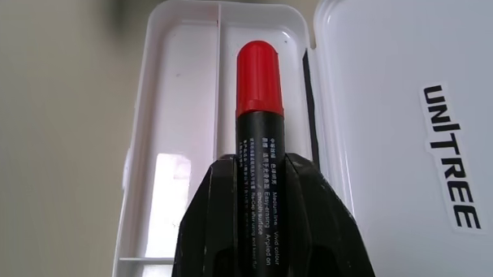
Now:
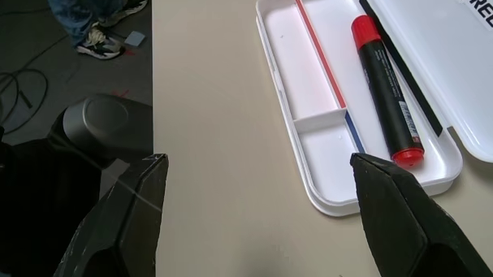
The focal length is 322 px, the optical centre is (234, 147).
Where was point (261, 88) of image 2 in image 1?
[114, 154]
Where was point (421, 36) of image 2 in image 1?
[360, 167]
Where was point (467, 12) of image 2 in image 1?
[433, 175]
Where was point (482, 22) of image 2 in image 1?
[448, 207]
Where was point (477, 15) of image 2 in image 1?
[444, 190]
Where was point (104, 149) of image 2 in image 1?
out of view
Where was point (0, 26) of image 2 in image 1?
out of view
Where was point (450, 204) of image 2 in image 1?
out of view
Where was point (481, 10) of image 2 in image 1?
[452, 186]
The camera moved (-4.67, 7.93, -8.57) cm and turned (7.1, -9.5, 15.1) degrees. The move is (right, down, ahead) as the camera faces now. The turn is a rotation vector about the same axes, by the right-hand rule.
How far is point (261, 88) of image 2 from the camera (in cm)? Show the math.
Same point in image 1: (114, 154)
Lens distortion: small
With the camera's turn undone = (114, 154) rotated by (-7.1, 9.5, -15.1) degrees = (181, 216)
Disparity in y = 216 - 88 = 128 px
Pixels from centre = 216 - 147 = 69 px
Depth = (focal length × move down - pixels from centre × move ahead) / disparity = (322 × 7.93 - 69 × (-8.57)) / 128 = (2553.46 - (-591.33)) / 128 = 3144.79 / 128 = 24.6 cm
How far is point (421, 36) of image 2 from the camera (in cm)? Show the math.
Same point in image 1: (360, 167)
Lens distortion: small
With the camera's turn undone = (360, 167) rotated by (-7.1, 9.5, -15.1) degrees = (434, 166)
Disparity in y = 166 - 36 = 130 px
Pixels from centre = 166 - 147 = 19 px
Depth = (focal length × move down - pixels from centre × move ahead) / disparity = (322 × 7.93 - 19 × (-8.57)) / 130 = (2553.46 - (-162.83)) / 130 = 2716.29 / 130 = 20.9 cm
